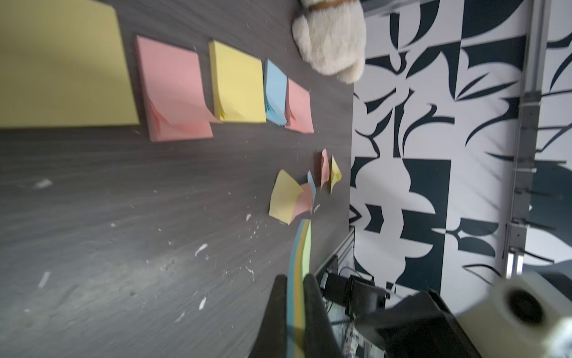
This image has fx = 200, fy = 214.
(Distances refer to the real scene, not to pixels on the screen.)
Prompt: distance between the spot at column 286, row 34 and the spot at column 61, row 312?
Response: Approx. 15.3 inches

Prompt: How far from the camera would you say the spot at column 258, row 67 is?
Response: Approx. 10.5 inches

Prompt: What's the camera's distance to the spot at column 286, row 34?
Response: Approx. 13.0 inches

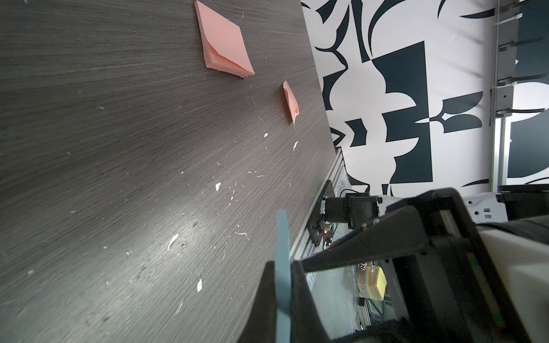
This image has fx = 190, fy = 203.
Prompt: distance between the spot at column 473, row 320 and the spot at column 260, row 212?
Response: Approx. 10.0 inches

Prompt: How far from the camera would you say the spot at column 260, row 212 is?
Response: Approx. 12.3 inches

Prompt: What's the camera's distance to the spot at column 225, row 246?
Response: Approx. 9.6 inches

